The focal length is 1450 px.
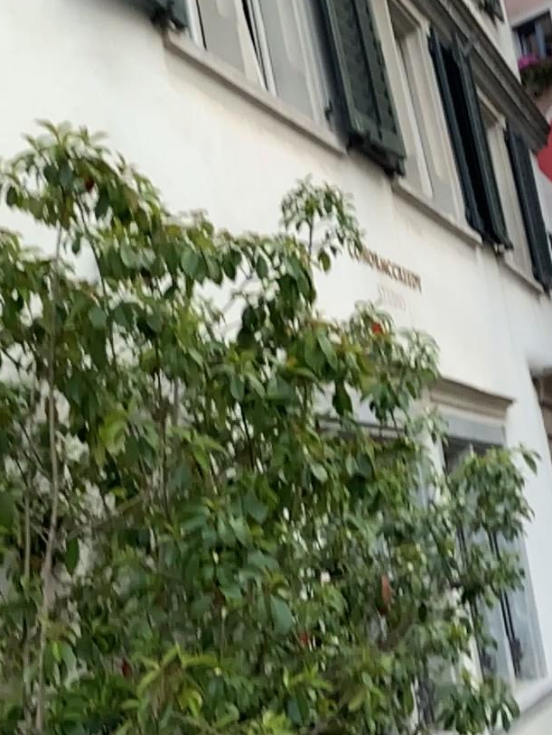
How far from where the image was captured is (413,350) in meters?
3.33

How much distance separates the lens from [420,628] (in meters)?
3.55

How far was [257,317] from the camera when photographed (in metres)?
3.01

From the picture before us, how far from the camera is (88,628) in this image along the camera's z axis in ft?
9.23

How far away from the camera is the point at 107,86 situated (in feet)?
14.9

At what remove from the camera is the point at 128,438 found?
8.99 ft

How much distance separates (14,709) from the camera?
9.44 feet

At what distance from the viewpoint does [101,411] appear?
2741 millimetres

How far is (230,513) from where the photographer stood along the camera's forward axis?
2.73 m
